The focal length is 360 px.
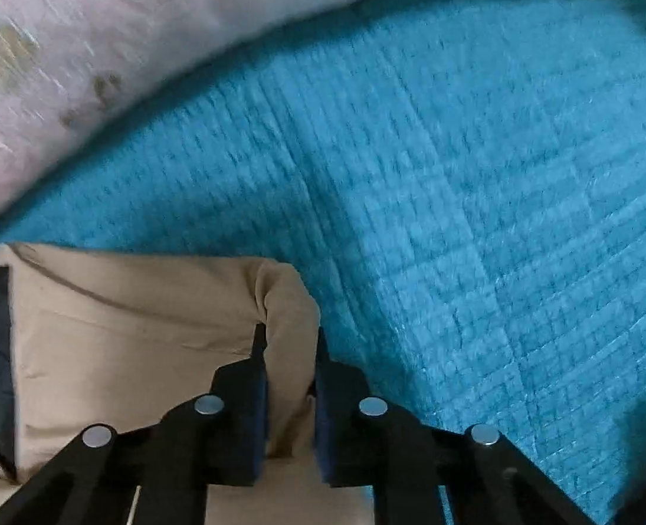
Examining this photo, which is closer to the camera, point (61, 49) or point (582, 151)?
point (61, 49)

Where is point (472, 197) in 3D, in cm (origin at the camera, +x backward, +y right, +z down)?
(-15.4, 6.8, -2.9)

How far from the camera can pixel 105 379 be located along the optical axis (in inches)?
5.56

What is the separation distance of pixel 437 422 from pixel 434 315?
48mm

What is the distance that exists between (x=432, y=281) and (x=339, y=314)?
4.3 centimetres

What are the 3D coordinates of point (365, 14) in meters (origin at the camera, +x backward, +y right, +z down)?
(-0.166, 0.027, -0.135)

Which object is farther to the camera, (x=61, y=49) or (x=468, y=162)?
(x=468, y=162)

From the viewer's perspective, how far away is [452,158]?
6.15 inches

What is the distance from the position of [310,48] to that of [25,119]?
5.76 inches

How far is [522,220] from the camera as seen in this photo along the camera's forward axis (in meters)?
0.152

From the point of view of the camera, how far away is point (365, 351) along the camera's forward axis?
150 millimetres

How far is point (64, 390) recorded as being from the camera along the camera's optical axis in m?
0.142

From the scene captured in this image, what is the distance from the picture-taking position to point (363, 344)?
15.1cm

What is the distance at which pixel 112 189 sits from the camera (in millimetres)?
168

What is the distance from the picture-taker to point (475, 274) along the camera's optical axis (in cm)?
15.2

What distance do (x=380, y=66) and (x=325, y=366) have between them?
0.144 metres

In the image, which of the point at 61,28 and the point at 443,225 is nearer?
the point at 61,28

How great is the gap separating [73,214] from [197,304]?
0.338 ft

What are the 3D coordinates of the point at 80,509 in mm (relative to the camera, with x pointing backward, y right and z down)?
(-43, -41, 45)

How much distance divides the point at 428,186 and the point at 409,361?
76 mm

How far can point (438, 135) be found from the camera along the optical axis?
0.157 m
